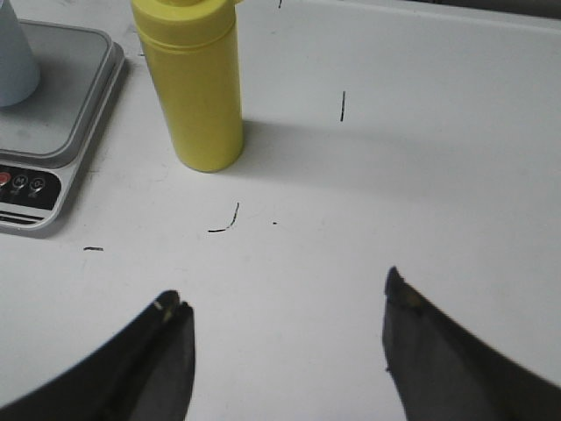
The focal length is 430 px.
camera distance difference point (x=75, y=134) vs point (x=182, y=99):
2.4 inches
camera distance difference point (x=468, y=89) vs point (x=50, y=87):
2.6 inches
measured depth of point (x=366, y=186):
15.3 inches
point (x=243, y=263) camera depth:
13.8 inches
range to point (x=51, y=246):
13.8 inches
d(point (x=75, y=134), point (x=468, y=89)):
14.8 inches
